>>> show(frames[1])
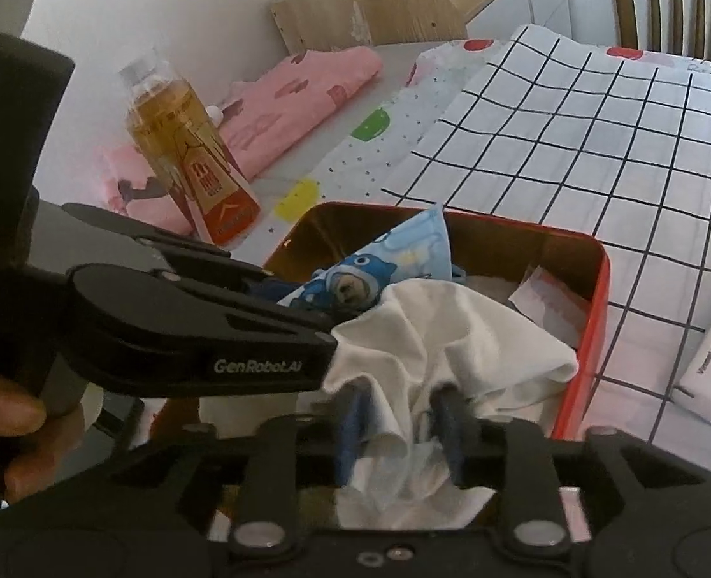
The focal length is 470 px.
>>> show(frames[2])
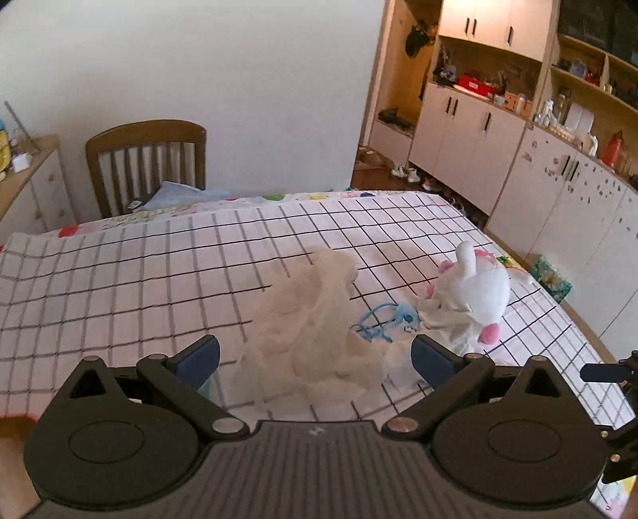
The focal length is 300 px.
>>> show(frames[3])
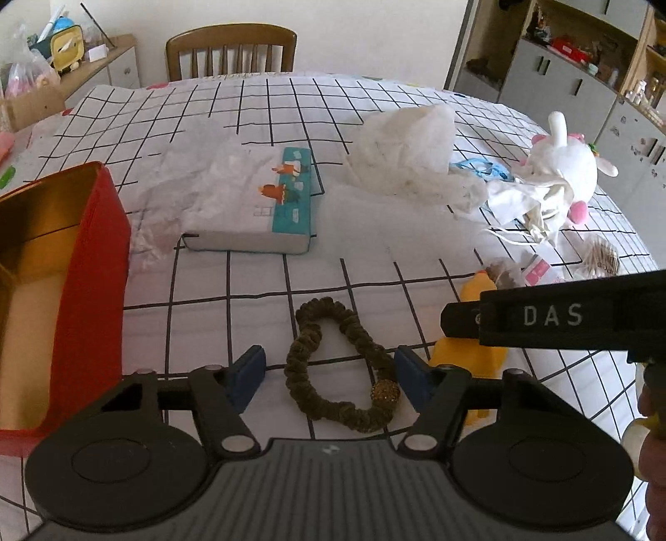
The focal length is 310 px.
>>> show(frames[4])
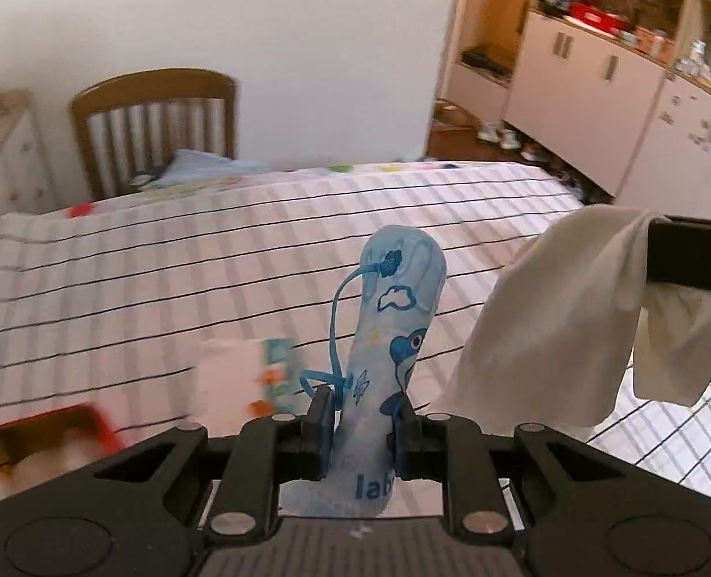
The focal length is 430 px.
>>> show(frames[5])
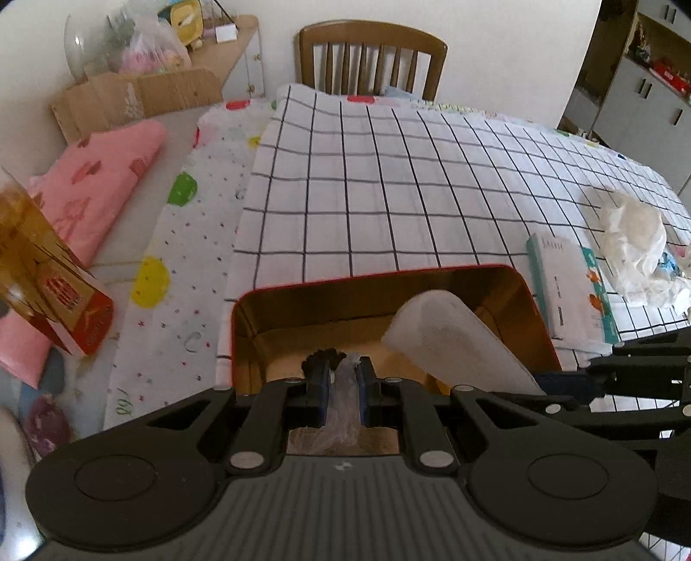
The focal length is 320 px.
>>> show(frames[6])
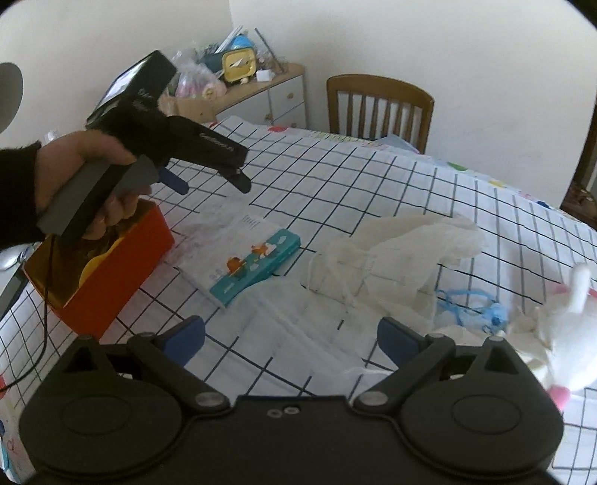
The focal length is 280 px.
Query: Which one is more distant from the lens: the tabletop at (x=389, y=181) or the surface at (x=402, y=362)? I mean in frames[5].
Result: the tabletop at (x=389, y=181)
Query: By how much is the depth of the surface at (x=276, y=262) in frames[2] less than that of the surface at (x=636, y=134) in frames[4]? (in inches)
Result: 52.7in
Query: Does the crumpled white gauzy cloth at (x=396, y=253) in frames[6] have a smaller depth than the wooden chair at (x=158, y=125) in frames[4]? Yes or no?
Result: yes
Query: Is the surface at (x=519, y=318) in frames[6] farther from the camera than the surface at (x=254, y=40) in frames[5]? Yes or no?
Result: no
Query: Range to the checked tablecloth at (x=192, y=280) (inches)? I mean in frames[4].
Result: around 16.9in
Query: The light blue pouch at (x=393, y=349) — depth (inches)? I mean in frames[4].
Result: around 5.2in
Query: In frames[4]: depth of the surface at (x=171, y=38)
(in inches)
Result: around 35.6in
